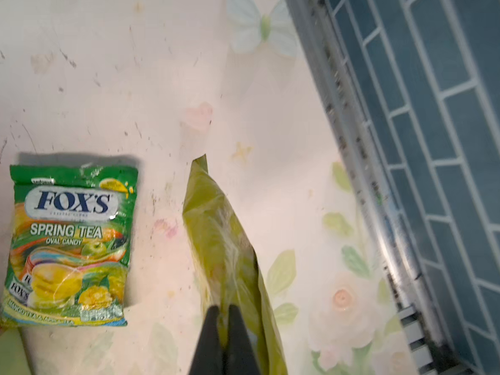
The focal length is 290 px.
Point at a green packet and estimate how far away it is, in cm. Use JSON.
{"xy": [73, 211], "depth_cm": 30.1}
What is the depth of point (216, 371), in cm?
6.7
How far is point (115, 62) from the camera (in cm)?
35.0
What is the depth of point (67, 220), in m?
0.297
